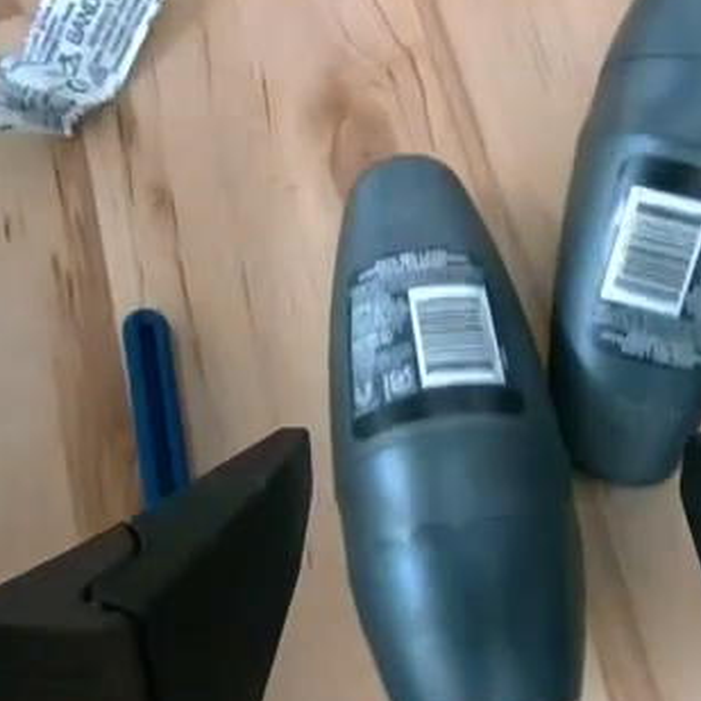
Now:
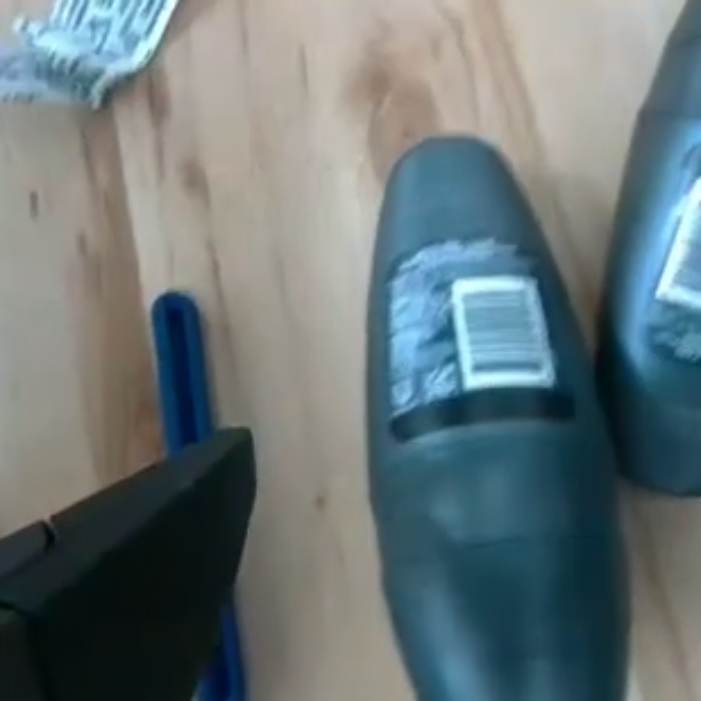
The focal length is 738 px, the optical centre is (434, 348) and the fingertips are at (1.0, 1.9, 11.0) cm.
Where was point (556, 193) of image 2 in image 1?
[505, 206]
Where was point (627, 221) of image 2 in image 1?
[573, 230]
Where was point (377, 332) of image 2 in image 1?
[340, 339]
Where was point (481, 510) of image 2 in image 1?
[441, 500]
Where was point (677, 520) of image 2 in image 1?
[629, 509]
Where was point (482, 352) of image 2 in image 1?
[437, 353]
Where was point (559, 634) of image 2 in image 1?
[518, 611]
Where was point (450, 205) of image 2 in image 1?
[406, 219]
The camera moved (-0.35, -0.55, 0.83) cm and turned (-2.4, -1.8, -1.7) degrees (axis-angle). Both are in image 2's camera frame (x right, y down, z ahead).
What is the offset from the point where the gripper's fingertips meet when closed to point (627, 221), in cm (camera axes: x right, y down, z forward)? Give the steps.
In image 1: (573, 230)
Lens distortion: small
Corrected for the turn = (573, 230) rotated by (2.4, 1.8, 1.7) degrees = (602, 202)
Parallax in x = 602 - 627 = -25 px
Pixels from centre = 602 - 434 = 168 px
Depth = (focal length * move right - pixels from centre * move ahead) / parallax = (738 * (-0.35) - 168 * 0.83) / (-25) = (-258.3 - 139.44) / (-25) = -397.74 / (-25) = 15.9 cm
Right of the camera = (x - centre x) * depth / focal length = (627 - 434) * 15.9 / 738 = 4.2 cm
Down from the camera = (y - centre y) * depth / focal length = (221 - 348) * 15.9 / 738 = -2.7 cm
From the fingertips = (right, down, depth) - fingertips = (4.2, -2.7, 15.9) - (1.0, 1.9, 11.0) = (3.2, -4.6, 4.9) cm
Would the fingertips close on that exact spot? no
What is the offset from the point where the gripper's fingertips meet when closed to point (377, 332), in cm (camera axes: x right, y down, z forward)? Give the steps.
In image 1: (340, 339)
Lens distortion: small
Corrected for the turn = (340, 339) rotated by (2.4, 1.8, 1.7) degrees = (364, 306)
Parallax in y = 306 - 332 = -26 px
Pixels from centre = 306 - 348 = -42 px
Depth = (focal length * move down - pixels from centre * move ahead) / parallax = (738 * (-0.55) - (-42) * 0.83) / (-26) = (-405.9 - (-34.86)) / (-26) = -371.04 / (-26) = 14.3 cm
Right of the camera = (x - centre x) * depth / focal length = (377 - 434) * 14.3 / 738 = -1.1 cm
Down from the camera = (y - centre y) * depth / focal length = (332 - 348) * 14.3 / 738 = -0.3 cm
From the fingertips = (right, down, depth) - fingertips = (-1.1, -0.3, 14.3) - (1.0, 1.9, 11.0) = (-2.1, -2.2, 3.3) cm
Would the fingertips close on that exact spot? no
